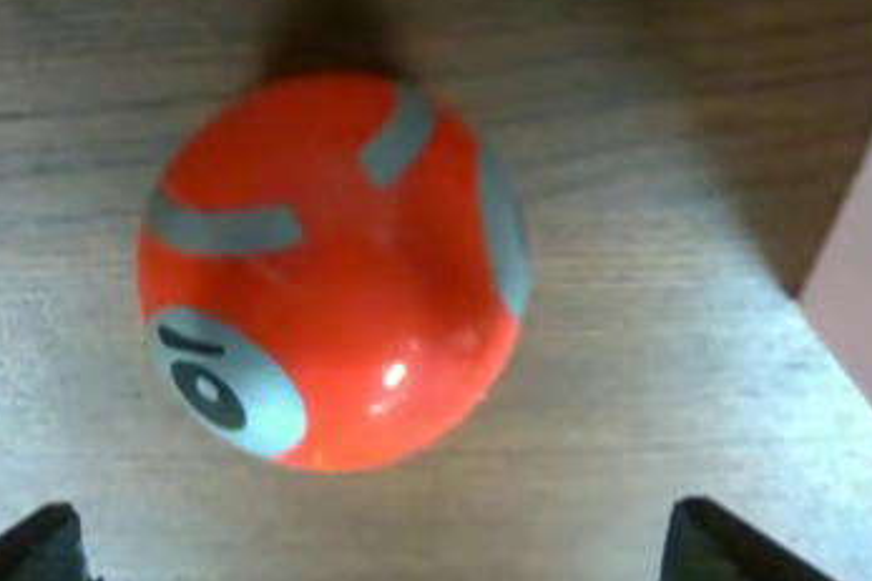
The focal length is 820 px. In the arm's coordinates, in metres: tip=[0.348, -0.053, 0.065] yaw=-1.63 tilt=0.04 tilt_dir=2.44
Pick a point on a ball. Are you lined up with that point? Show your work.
Ball: at (335, 280)
Where the gripper would land: (382, 441)
Gap right in the image ≈ -0.006 m
Gap up in the image ≈ 0.024 m
Image right, in the arm's axes = (cos(yaw), sin(yaw)) = (cos(-1.63), sin(-1.63)) = (-0.059, -0.998)
Image up, in the arm's axes = (-sin(yaw), cos(yaw)) = (0.998, -0.059)
Move = gap right * image right + gap up * image up = -0.006 * (-0.059, -0.998) + 0.024 * (0.998, -0.059) = (0.024, 0.005) m
Target = tip + move = (0.348, -0.053) + (0.024, 0.005) = (0.372, -0.048) m
Length of the move = sqrt(0.024^2 + 0.005^2) = 0.025 m
Lined up (within 0.02 m)? 0.025 >= 0.02, so no
